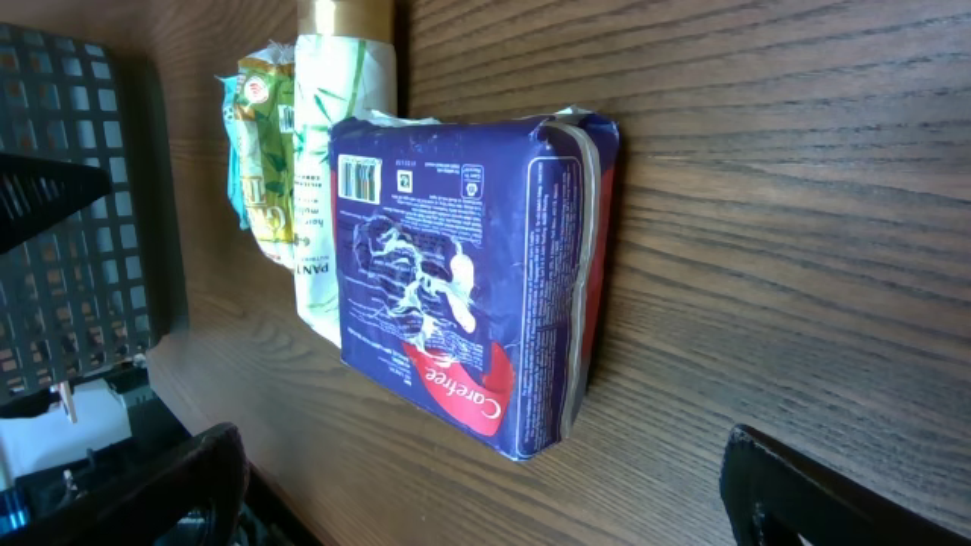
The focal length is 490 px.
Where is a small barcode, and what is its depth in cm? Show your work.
Position in the image: (358, 169)
Endpoints: (359, 156), (359, 199)
Size in pixels = 199 − 156 = 43 px
Physical size ≈ 1.8 cm
Depth = focal length × physical size ÷ size in pixels = 490 × 1.8 ÷ 43 = 20.5 cm
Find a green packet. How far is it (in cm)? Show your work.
Position in the image: (264, 81)
Endpoints: (263, 50), (263, 252)
Size in pixels = 252 − 50 = 202 px
Physical size ≈ 12.0 cm
Depth = focal length × physical size ÷ size in pixels = 490 × 12.0 ÷ 202 = 29.1 cm
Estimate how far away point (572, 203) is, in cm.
16.0
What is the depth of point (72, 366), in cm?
53.1
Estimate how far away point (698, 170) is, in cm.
17.3
